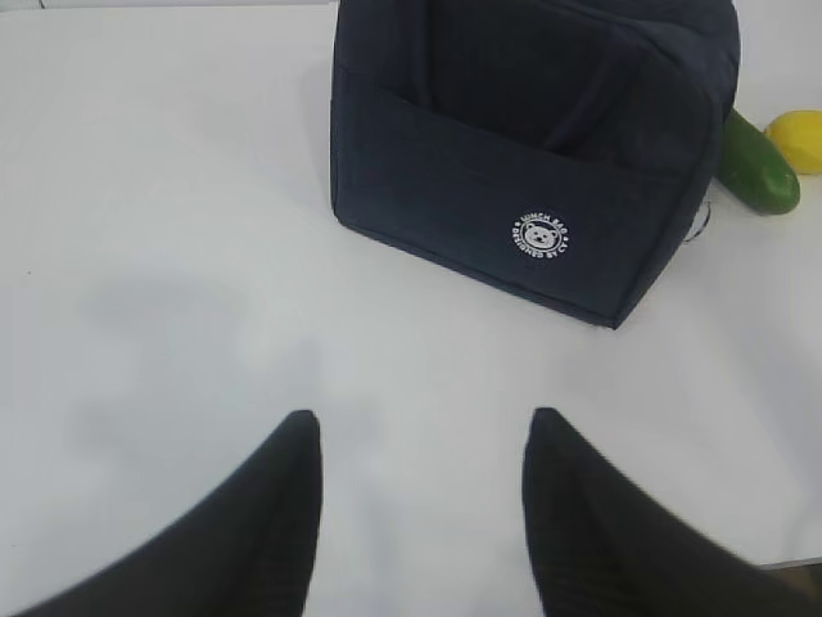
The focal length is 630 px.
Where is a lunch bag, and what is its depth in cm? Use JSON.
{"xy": [540, 143], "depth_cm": 34.2}
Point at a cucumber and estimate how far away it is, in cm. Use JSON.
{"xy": [758, 169], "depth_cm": 48.3}
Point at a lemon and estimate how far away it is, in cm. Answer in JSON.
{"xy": [799, 140], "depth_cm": 51.8}
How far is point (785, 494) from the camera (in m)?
0.362
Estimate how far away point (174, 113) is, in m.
0.524
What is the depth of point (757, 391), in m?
0.401
